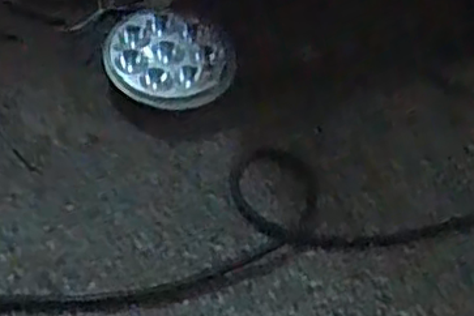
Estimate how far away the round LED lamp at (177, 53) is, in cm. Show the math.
Edge pixels: (102, 59), (236, 59)
Actual span ≈ 14.2 cm
Span in pixels = 236 − 102 = 134 px
Focal length ≈ 780 px
Depth = focal length × actual span ÷ span in pixels = 780 × 14.2 ÷ 134 = 82.7 cm
